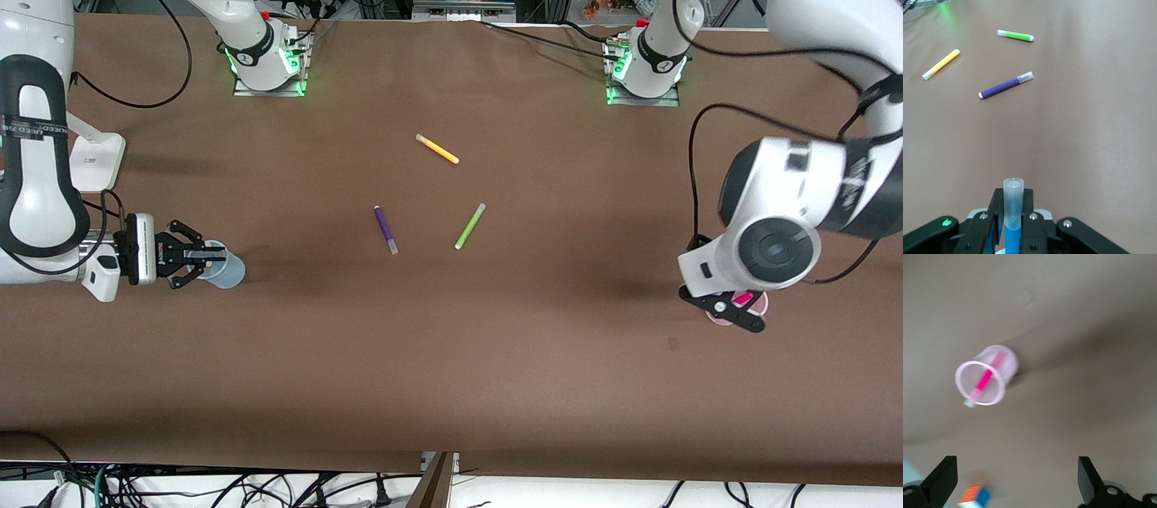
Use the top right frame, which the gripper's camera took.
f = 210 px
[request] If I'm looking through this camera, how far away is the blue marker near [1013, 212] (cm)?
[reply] About 14.5 centimetres
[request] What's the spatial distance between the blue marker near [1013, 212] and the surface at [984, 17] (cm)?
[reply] About 74.0 centimetres
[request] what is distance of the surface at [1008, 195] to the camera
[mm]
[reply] About 146 millimetres
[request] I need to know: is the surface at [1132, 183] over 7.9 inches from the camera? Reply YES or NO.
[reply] YES
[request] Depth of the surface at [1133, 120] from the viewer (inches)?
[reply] About 13.7 inches
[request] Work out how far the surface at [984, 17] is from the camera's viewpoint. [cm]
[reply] About 71.6 centimetres
